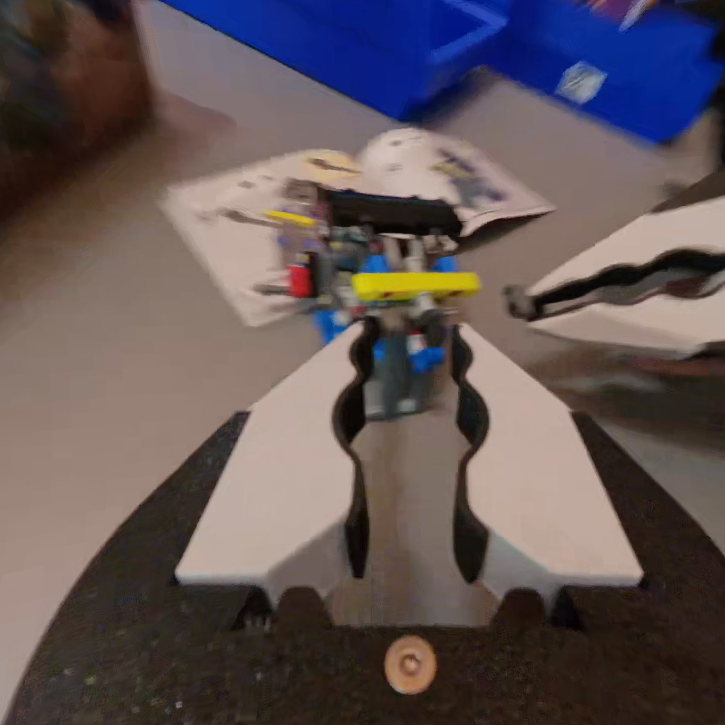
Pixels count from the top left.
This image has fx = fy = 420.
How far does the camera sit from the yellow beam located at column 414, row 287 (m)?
about 0.165 m
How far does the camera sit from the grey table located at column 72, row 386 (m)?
about 0.191 m
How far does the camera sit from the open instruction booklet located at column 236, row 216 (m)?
about 0.259 m
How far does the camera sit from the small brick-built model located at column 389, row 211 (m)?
about 0.177 m
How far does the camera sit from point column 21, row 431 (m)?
about 0.178 m
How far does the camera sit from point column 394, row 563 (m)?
about 0.163 m
